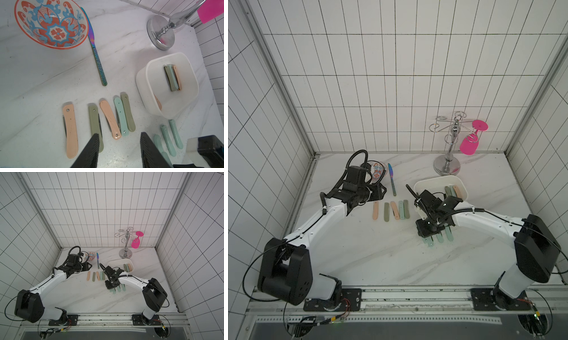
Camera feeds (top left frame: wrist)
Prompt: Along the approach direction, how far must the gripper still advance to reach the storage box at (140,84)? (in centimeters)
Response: 19.3 centimetres

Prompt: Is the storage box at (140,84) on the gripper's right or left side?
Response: right

